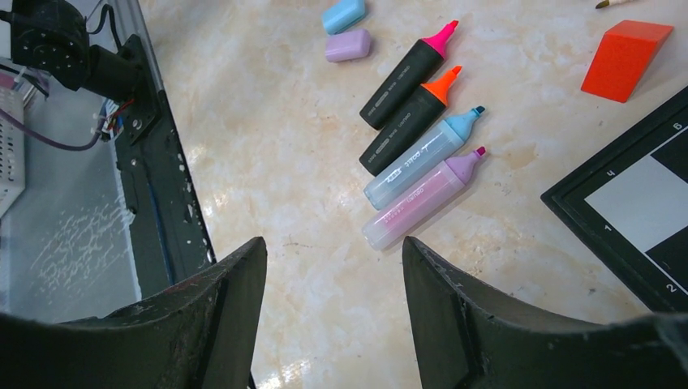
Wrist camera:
lateral correction for the orange block (inches): right: 6.3
jaw tip to the purple cap at 347,46 distance (inches): 8.4
forward reach from fingertips to the orange block (inches): 4.1
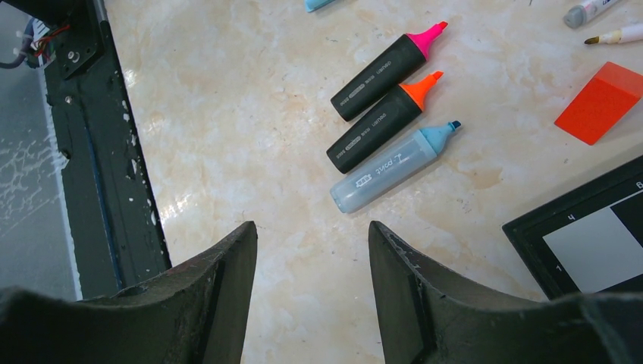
lateral correction for the red block (inches): right: 6.5
forward reach from fingertips to the red block (inches): 2.9
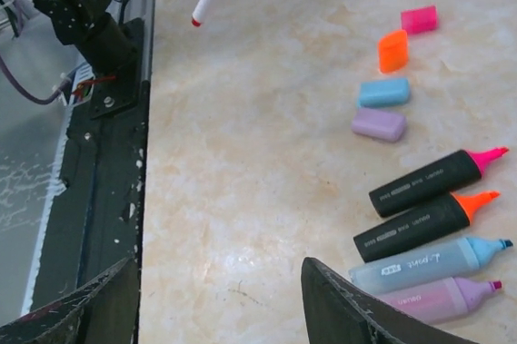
lateral correction for the orange block (inches): right: 5.9
forward reach from fingertips to the orange block (inches): 10.1
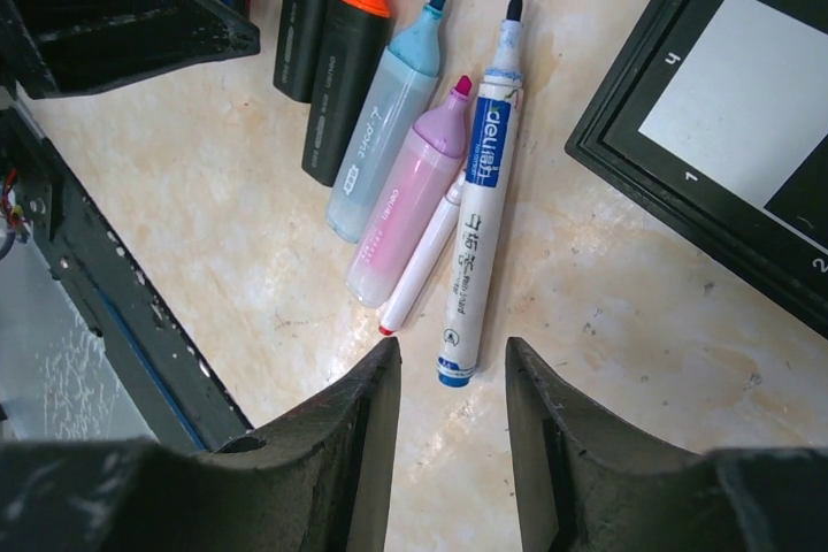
lateral correction for the white pen at 498,98 (inches): right: 0.6
forward reach from fingertips to the white pen at 498,98 (inches): 2.6
